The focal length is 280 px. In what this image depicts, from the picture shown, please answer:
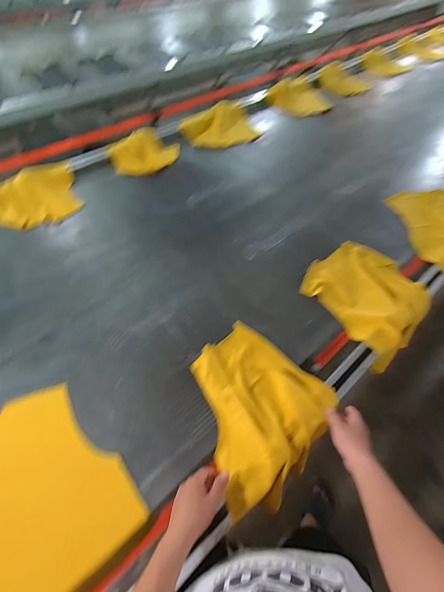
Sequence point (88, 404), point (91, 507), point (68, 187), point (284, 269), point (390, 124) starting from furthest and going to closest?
1. point (390, 124)
2. point (68, 187)
3. point (284, 269)
4. point (88, 404)
5. point (91, 507)

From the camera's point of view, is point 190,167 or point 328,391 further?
point 190,167

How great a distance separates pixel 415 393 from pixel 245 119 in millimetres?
1773

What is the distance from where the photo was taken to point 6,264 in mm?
897

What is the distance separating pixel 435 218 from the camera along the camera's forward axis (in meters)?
1.129

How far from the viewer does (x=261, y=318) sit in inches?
32.32

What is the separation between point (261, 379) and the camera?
28.59 inches

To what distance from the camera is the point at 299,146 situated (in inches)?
57.23

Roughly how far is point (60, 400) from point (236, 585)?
542 mm

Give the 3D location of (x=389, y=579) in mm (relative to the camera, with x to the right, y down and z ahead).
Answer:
(220, 371, 363)

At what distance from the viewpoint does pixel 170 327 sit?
2.614 ft

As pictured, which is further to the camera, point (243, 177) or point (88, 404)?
point (243, 177)

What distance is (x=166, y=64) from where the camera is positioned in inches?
83.71

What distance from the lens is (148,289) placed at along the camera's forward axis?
0.867m

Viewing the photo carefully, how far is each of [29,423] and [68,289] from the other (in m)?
0.377

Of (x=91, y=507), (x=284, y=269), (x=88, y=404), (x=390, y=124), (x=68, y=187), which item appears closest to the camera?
(x=91, y=507)

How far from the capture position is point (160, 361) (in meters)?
0.737

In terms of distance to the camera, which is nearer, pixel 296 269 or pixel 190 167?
pixel 296 269

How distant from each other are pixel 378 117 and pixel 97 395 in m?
2.010

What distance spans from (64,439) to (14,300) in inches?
17.78

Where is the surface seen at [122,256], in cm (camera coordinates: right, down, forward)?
(-33.9, -13.5, 94.0)

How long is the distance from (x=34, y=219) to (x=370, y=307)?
3.992 ft

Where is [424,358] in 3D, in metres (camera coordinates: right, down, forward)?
(1.335, 0.415, 1.832)
